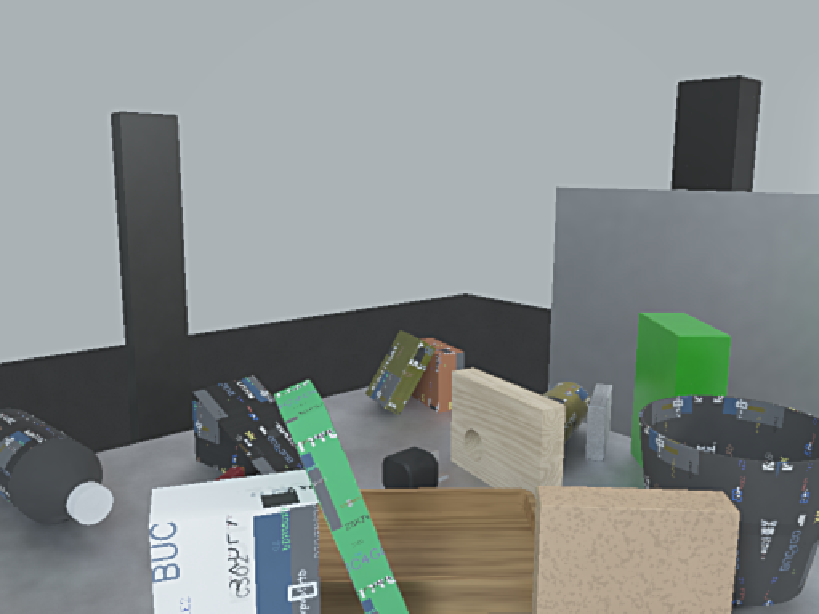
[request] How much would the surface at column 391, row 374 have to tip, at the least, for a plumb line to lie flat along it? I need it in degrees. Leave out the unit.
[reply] 32
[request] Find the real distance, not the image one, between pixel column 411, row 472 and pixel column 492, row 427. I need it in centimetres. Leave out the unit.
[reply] 9.0
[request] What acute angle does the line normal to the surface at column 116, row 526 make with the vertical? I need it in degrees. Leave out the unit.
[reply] 0
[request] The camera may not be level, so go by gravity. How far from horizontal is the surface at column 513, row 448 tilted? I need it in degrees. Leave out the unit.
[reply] 90
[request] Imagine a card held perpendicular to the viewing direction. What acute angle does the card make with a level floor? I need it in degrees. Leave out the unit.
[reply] 79
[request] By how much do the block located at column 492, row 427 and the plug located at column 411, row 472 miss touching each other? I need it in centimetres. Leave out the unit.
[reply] 3.4
